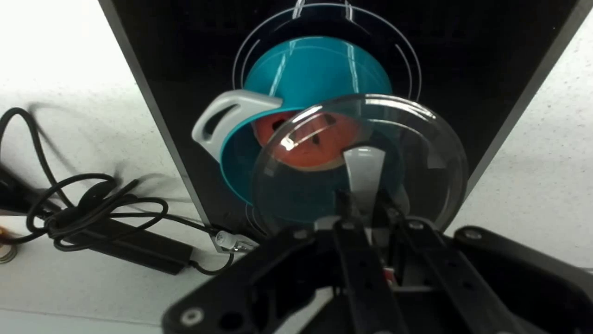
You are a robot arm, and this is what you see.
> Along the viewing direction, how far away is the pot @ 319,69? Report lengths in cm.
Roughly 19.5 cm.
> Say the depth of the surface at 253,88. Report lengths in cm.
Approximately 20.8 cm.
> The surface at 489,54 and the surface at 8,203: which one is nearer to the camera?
Looks like the surface at 489,54.
